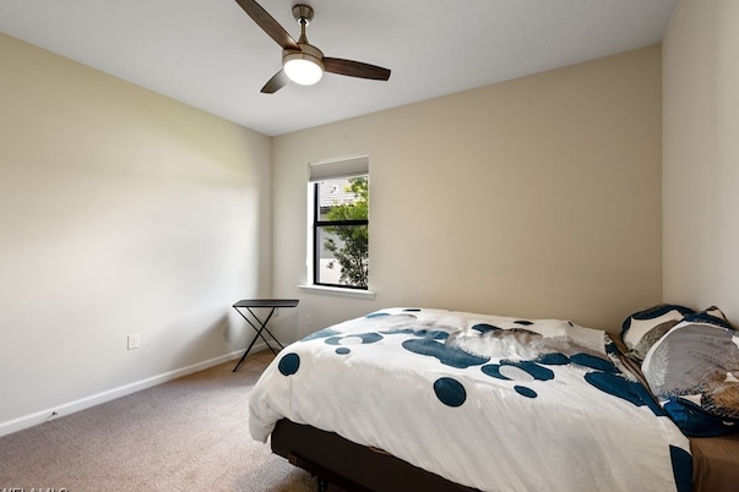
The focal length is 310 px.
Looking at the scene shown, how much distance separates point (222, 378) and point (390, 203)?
2.26 m

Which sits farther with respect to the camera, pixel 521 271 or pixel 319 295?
pixel 319 295

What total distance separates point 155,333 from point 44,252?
99 cm

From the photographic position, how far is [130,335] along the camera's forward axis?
8.45ft

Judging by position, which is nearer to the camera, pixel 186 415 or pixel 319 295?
pixel 186 415

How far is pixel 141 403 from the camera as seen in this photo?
241 cm

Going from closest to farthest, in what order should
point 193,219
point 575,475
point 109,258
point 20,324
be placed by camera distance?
point 575,475 < point 20,324 < point 109,258 < point 193,219

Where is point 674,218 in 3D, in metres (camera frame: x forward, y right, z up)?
(1.77, 1.81, 0.16)

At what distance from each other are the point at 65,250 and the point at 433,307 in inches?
112

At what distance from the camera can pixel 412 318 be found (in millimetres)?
2207

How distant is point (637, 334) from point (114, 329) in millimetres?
3565

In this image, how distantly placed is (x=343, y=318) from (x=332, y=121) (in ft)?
6.95

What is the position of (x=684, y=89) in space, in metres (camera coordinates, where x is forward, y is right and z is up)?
(1.62, 1.70, 0.84)

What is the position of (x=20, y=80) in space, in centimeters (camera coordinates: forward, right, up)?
(206, -227, 108)

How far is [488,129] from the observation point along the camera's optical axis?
251 centimetres

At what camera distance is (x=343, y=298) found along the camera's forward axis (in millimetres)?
3256

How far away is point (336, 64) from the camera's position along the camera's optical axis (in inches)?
70.6

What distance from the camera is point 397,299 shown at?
9.66 ft

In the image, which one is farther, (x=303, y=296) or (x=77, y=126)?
(x=303, y=296)

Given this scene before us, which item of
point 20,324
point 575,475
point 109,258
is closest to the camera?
point 575,475

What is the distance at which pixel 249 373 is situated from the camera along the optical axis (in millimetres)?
2957

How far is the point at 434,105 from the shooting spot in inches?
108

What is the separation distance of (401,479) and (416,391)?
35 centimetres
